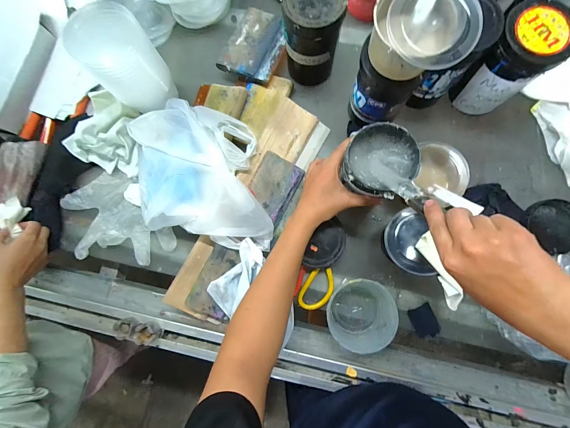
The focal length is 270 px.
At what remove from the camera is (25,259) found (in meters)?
0.471

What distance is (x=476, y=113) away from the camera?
0.545 meters

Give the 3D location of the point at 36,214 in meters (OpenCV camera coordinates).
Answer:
(-0.501, 0.000, 0.535)

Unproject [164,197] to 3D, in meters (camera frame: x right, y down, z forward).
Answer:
(-0.222, -0.030, 0.491)

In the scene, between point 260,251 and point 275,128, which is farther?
point 275,128

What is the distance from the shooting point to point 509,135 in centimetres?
56.8

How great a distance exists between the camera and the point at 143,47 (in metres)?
0.465

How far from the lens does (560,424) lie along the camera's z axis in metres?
0.452

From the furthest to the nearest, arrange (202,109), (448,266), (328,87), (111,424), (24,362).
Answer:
(111,424) > (328,87) > (202,109) > (24,362) > (448,266)

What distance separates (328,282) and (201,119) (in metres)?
0.402

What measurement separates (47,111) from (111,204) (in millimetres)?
253

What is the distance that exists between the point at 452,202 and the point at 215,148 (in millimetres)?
441

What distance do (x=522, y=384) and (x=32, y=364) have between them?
32.19 inches

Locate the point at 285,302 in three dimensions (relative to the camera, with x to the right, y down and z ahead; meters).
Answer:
(0.000, 0.131, 0.395)

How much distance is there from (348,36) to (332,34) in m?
0.182

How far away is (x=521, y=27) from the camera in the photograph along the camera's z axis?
41.2 centimetres

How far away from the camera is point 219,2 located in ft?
1.989

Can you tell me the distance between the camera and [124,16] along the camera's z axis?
42.9 centimetres

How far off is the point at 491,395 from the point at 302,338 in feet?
1.156

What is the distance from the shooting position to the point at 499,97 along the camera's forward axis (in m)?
0.490

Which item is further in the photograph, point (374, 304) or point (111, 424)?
point (111, 424)

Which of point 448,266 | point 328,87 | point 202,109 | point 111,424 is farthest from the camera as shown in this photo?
point 111,424

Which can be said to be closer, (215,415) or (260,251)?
(215,415)
